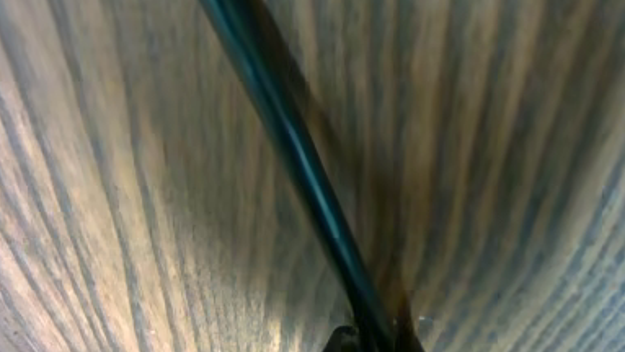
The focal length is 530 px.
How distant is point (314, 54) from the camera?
6.2cm

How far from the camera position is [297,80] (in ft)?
0.214

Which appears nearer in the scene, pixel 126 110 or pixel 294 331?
pixel 126 110

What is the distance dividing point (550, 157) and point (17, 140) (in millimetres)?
83

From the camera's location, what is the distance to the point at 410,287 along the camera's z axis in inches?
3.33

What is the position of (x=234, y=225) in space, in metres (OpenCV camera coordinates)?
(-0.012, 0.008, 0.089)

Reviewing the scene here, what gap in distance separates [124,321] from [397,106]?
93 millimetres

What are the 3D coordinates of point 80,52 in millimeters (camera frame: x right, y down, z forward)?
(-30, -16, 75)

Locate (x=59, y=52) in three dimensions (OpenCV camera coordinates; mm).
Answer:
(-34, -17, 76)

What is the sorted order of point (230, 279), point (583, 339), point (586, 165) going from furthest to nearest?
point (230, 279) → point (583, 339) → point (586, 165)

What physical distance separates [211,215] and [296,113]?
0.029m

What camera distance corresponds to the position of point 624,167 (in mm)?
57

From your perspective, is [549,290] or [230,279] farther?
[230,279]

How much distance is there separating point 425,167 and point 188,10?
34 mm

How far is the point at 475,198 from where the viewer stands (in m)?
0.068

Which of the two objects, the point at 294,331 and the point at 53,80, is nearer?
the point at 53,80

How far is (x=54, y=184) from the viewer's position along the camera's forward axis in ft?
0.323

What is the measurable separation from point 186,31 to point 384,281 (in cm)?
4.8

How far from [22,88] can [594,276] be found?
0.286ft

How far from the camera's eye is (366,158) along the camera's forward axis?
2.75 inches

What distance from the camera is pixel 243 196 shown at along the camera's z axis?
0.274 ft

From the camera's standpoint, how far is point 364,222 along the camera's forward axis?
0.078 metres

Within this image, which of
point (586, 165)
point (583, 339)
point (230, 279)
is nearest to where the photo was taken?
point (586, 165)
